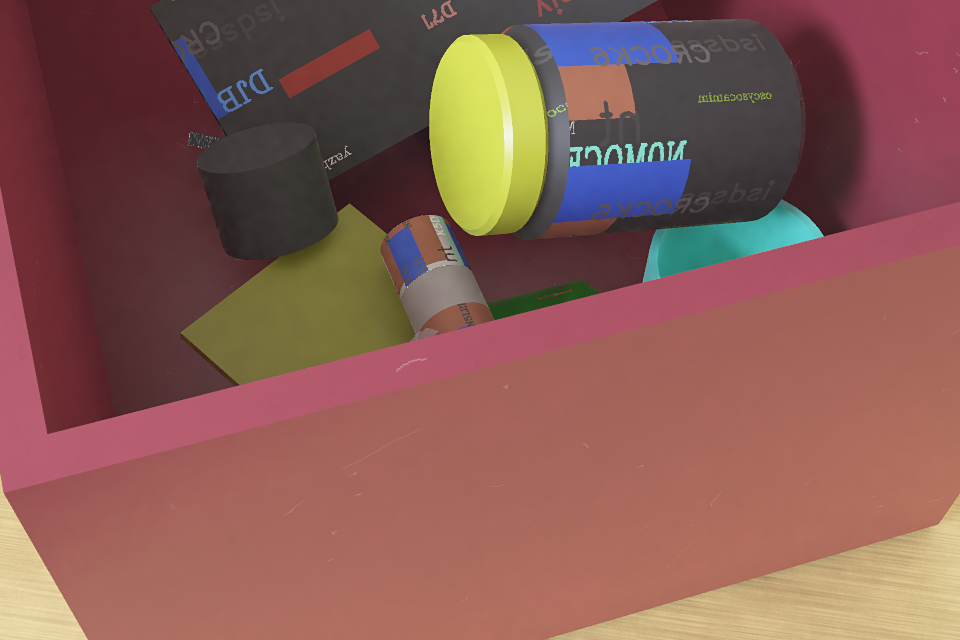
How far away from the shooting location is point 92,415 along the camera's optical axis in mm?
503

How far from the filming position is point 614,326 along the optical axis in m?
0.384

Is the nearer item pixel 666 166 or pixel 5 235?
pixel 5 235

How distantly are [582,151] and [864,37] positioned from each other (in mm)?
115

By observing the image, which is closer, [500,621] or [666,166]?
[666,166]

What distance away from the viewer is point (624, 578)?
540mm

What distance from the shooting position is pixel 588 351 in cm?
38.6

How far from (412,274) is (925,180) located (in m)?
0.170

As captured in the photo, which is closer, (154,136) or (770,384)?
(770,384)

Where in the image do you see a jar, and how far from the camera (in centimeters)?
(614, 127), 49.1 centimeters

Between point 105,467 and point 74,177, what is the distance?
329mm

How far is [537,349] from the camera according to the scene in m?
0.380

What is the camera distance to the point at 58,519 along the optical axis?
0.377 meters

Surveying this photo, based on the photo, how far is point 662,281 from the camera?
1.281 ft

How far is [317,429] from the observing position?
1.239 feet

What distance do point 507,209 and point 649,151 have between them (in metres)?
0.049

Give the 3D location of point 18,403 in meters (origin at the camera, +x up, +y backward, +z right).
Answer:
(-0.020, -0.369, -0.108)

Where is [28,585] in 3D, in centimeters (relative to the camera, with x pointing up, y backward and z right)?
(-9.7, -58.0, -16.6)
